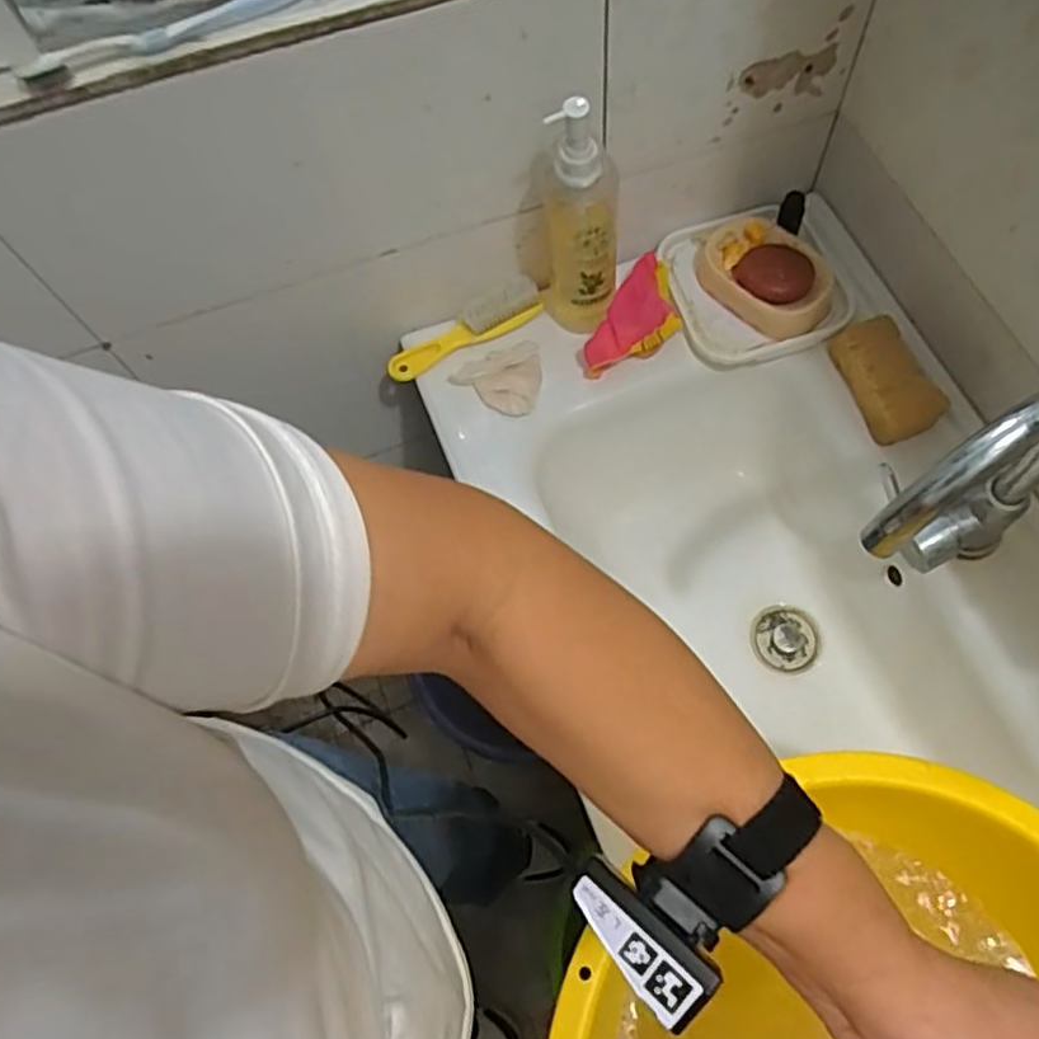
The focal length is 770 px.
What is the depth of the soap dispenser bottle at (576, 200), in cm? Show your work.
Edge pixels: (579, 94), (579, 334)
Physical span ≈ 20.8 cm
Span in pixels = 334 − 94 = 240 px
Distance = focal length × physical span / span in pixels = 770 × 20.8 / 240 = 66.7 cm
